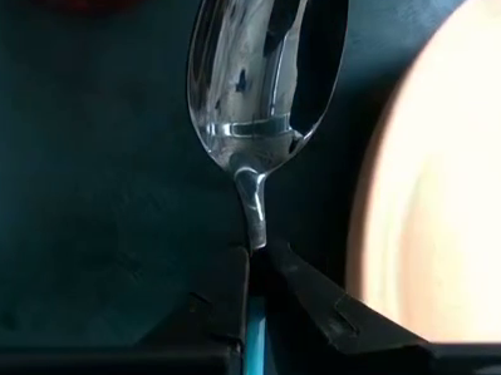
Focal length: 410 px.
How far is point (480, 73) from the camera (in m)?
0.16
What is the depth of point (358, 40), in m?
0.16
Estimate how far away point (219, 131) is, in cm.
10.7
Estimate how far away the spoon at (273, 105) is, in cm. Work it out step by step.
Real size ≈ 3.7 cm
Edge pixels: (187, 86), (321, 116)
Size in pixels = √((321 - 187)² + (116 - 86)²) = 137 px
Distance from the camera = focal length × real size / size in pixels = 410 × 3.7 / 137 = 11.1 cm
